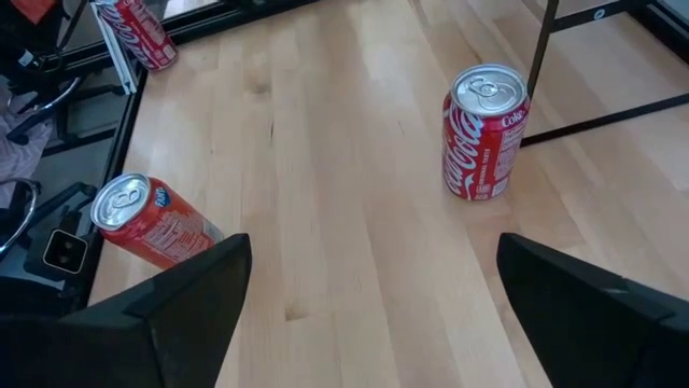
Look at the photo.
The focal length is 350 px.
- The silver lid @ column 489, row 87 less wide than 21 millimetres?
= no
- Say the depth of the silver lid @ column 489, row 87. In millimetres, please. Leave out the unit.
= 266
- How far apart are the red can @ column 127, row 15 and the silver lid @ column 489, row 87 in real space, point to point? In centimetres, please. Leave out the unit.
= 55.3
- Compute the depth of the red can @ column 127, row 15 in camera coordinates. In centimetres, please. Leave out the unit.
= 53.4
